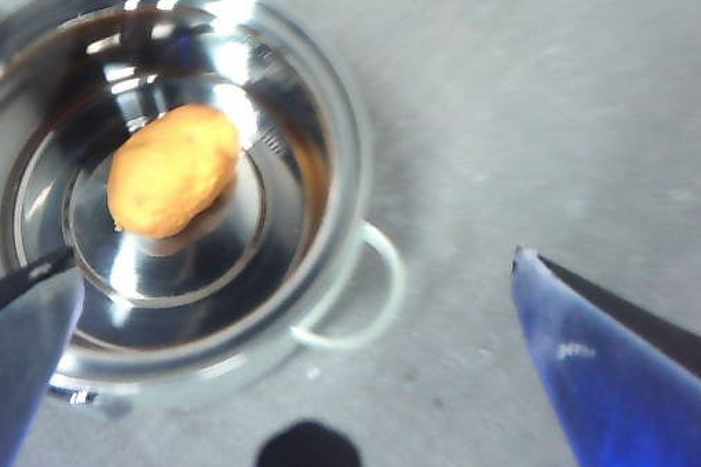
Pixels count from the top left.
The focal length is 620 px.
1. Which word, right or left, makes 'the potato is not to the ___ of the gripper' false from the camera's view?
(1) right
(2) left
(2)
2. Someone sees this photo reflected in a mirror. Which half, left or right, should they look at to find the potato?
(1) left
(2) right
(2)
